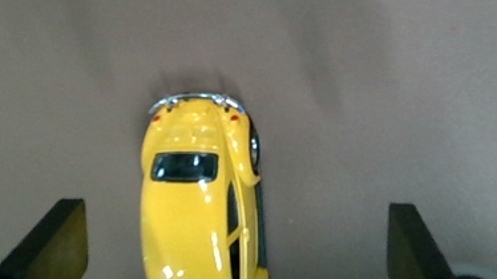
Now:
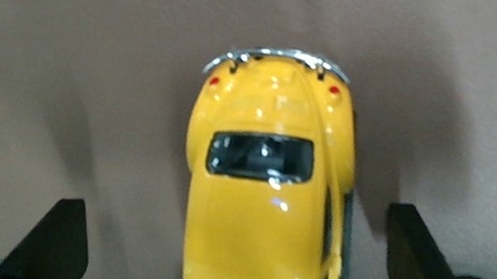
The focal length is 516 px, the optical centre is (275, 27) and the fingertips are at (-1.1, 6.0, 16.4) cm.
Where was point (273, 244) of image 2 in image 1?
[198, 225]
